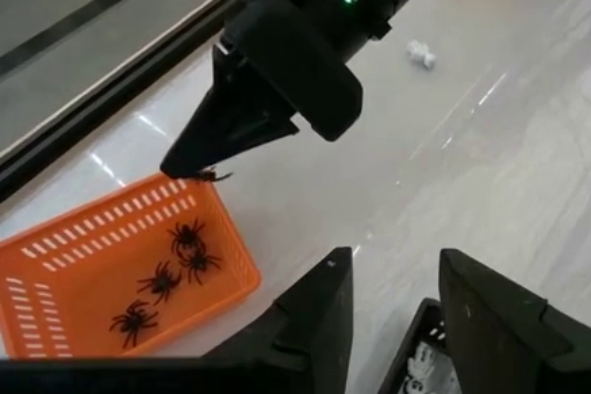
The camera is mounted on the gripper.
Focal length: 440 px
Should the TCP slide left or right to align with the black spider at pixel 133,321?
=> Left.
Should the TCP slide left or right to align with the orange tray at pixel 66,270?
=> Left.
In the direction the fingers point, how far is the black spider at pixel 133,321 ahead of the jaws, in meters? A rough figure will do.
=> 0.17m.
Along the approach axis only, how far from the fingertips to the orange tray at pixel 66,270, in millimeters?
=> 193mm.
